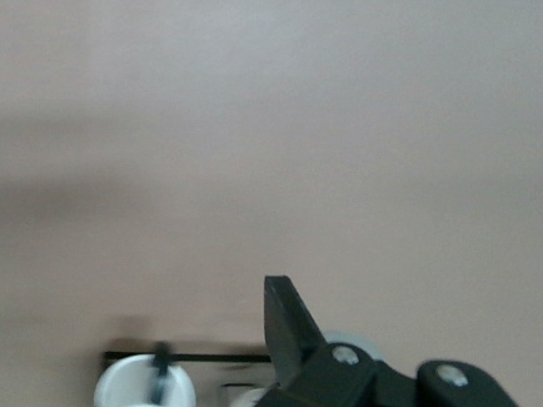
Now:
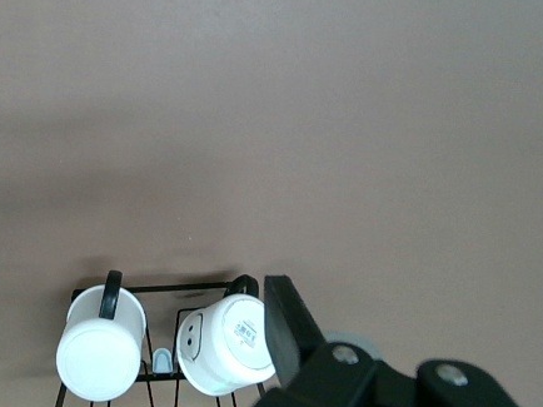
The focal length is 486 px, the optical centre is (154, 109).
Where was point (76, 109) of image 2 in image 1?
[127, 146]
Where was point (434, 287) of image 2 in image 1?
[515, 381]
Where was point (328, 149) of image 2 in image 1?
[406, 213]
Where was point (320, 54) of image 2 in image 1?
[407, 106]
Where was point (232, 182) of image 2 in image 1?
[295, 242]
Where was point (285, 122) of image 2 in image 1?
[361, 179]
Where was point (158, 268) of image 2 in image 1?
[202, 334]
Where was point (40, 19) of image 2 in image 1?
[96, 41]
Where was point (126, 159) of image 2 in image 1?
[178, 207]
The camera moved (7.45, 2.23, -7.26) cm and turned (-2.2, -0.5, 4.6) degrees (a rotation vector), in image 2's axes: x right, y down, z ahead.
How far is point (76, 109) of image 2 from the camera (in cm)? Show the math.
In image 1: (127, 146)
Lens distortion: small
Without the rotation = (127, 146) rotated by (2.2, 0.5, -4.6) degrees = (134, 129)
Disparity in x = 134 - 76 = 58 px
Pixels from centre = 134 - 154 = -20 px
Depth = (focal length * move right - pixels from centre * move ahead) / disparity = (486 * 7.45 - (-20) * (-7.26)) / 58 = (3620.7 - 145.2) / 58 = 3475.5 / 58 = 59.9 cm
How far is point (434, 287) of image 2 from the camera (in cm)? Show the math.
In image 1: (515, 381)
Lens distortion: small
Without the rotation = (515, 381) rotated by (2.2, 0.5, -4.6) degrees = (534, 329)
Disparity in x = 534 - 434 = 100 px
Pixels from centre = 534 - 154 = 380 px
Depth = (focal length * move right - pixels from centre * move ahead) / disparity = (486 * 7.45 - 380 * (-7.26)) / 100 = (3620.7 - (-2758.8)) / 100 = 6379.5 / 100 = 63.8 cm
